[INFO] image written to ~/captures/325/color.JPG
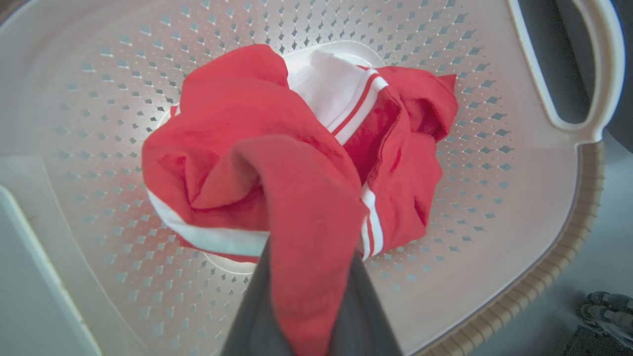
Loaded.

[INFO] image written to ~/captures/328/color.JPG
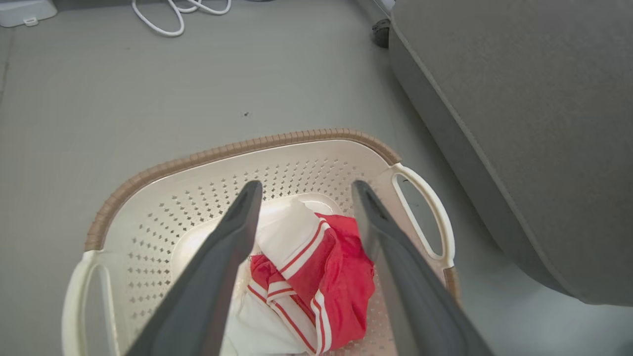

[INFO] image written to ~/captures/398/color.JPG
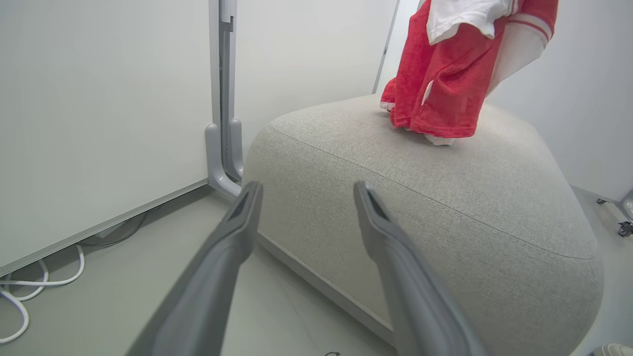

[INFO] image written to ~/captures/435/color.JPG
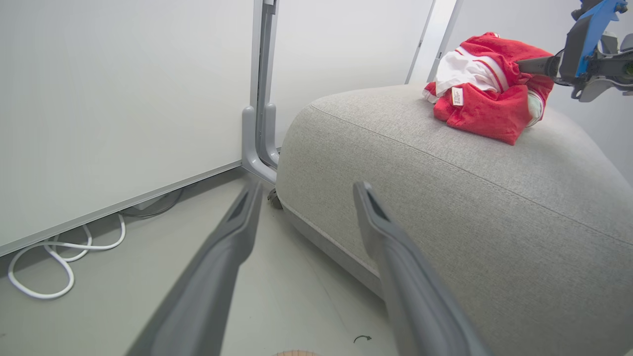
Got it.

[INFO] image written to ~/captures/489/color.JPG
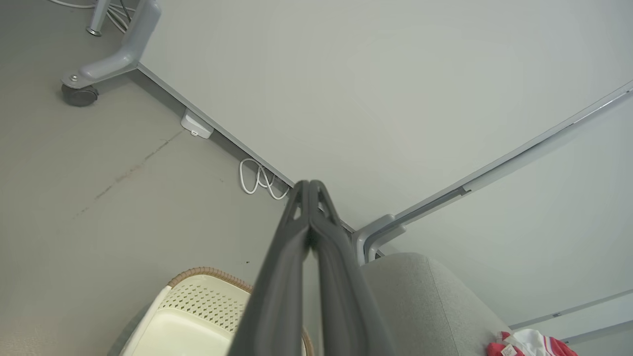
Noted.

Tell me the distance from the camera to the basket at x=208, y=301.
It's 43.5 cm away.

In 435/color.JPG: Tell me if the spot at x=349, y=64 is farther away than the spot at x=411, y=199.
Yes

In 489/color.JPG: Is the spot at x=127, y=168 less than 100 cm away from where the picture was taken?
Yes

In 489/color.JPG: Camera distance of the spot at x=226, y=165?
The camera is 77.3 cm from the spot at x=226, y=165.

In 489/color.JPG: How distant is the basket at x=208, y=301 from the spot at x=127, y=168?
Looks like 35.7 cm.

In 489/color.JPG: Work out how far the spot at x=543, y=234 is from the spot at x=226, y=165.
Estimated: 119.2 cm.

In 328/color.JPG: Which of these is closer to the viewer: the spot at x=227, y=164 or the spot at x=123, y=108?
That's the spot at x=227, y=164.

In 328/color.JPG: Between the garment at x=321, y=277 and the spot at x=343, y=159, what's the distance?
Around 13.7 cm, point to point.

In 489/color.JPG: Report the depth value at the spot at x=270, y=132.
I'd say 74.2 cm.

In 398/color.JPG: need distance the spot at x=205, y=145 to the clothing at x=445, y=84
Straight line: 58.5 cm.

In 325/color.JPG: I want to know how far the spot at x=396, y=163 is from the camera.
Around 14.9 cm.

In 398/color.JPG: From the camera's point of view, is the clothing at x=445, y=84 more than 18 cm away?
Yes

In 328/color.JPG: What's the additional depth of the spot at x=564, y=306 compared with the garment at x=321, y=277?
Approximately 18.6 cm.

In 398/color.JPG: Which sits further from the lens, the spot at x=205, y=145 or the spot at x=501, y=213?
The spot at x=205, y=145 is more distant.

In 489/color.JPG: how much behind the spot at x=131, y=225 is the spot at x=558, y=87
12.1 cm.

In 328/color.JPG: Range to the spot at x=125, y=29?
That's 43.2 cm.

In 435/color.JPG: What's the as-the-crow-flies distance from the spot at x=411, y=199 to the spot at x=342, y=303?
I get 28.1 cm.

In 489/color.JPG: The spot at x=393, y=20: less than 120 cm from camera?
Yes

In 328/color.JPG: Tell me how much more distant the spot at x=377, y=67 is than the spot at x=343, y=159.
I'd say 25.4 cm.

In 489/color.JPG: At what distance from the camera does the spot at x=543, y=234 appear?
About 89.3 cm from the camera.

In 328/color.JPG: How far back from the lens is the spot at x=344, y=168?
Depth: 31.2 cm.

